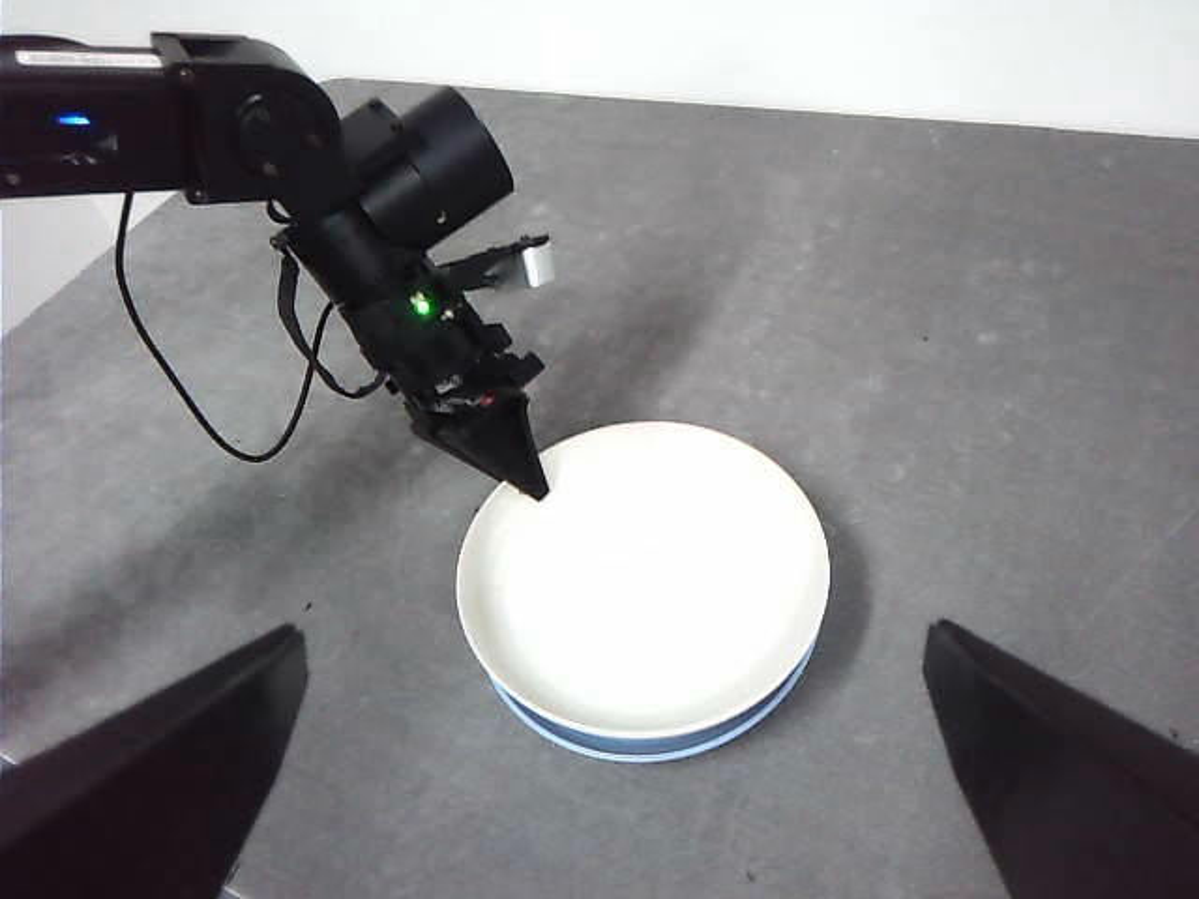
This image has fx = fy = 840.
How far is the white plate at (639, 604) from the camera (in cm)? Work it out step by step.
Physical span: about 20.7 cm
Opposite edges: (458, 580), (827, 580)
Span in the image = 827 - 458 = 369 px
Depth = focal length * physical span / span in the image = 840 * 20.7 / 369 = 47.1 cm
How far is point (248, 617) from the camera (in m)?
0.544
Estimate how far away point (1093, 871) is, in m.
0.086
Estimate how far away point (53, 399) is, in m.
0.717
